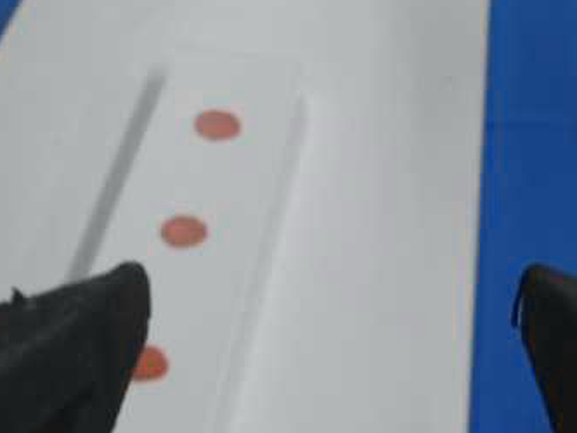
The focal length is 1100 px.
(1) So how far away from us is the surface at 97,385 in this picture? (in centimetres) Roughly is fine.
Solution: 15 centimetres
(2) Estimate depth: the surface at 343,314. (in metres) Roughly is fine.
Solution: 0.42 metres
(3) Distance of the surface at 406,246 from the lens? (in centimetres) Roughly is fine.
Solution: 44 centimetres
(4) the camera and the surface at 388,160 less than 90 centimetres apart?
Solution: yes
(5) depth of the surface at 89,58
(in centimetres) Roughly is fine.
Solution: 52 centimetres
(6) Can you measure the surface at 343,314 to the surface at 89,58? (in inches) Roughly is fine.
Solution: 7 inches
